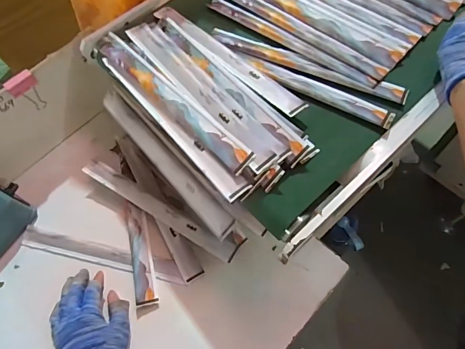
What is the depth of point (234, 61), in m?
0.454
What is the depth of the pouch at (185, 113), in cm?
42.9
